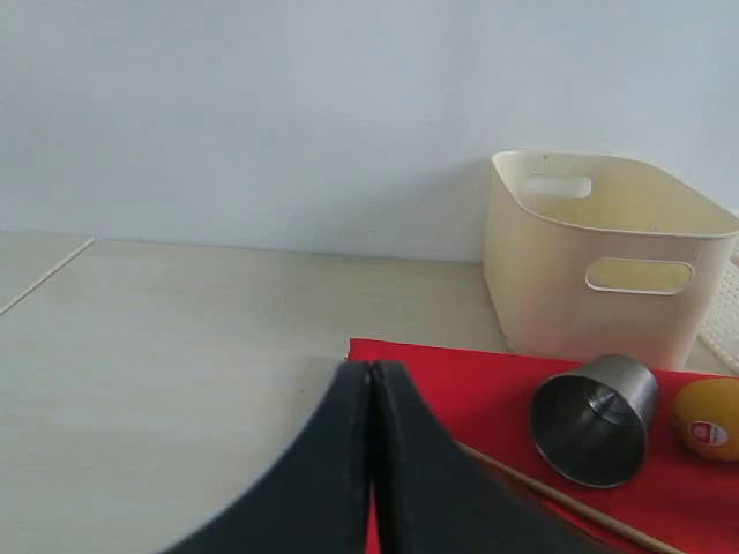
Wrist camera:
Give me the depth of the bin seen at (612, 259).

16.9 inches

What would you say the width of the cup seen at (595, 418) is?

3.0 inches

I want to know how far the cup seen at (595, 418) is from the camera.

16.2 inches

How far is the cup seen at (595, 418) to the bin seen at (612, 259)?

4.6 inches

